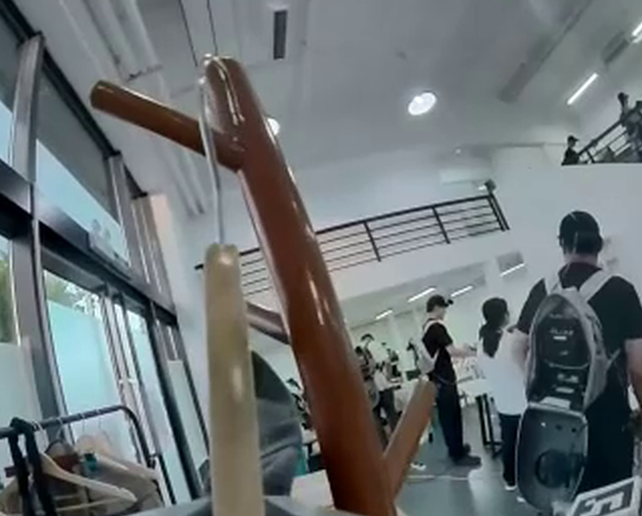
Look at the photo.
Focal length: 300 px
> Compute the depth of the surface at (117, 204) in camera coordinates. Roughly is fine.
288 cm
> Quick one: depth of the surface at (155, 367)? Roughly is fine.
231 cm
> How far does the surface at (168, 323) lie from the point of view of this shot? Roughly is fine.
322 cm
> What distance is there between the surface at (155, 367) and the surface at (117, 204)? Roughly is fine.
185 cm
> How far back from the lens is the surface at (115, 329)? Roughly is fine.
168 cm
